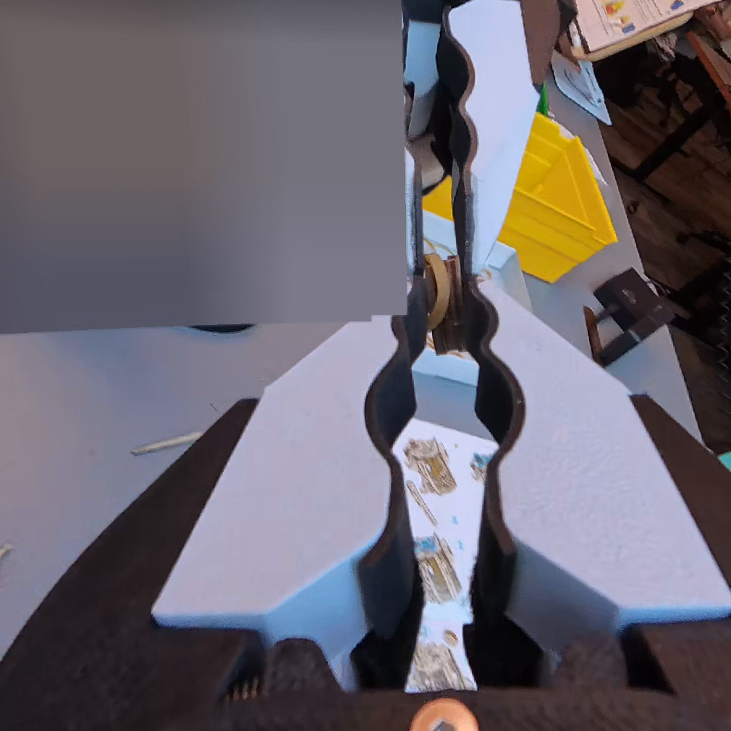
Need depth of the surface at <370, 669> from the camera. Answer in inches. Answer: 14.7 inches.
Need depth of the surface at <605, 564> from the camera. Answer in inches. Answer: 2.6 inches.
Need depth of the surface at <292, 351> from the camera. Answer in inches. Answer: 18.7 inches.
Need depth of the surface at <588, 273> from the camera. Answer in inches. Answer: 30.6 inches.
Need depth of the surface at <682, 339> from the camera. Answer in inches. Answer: 95.5 inches.
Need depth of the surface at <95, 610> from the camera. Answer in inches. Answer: 2.8 inches.
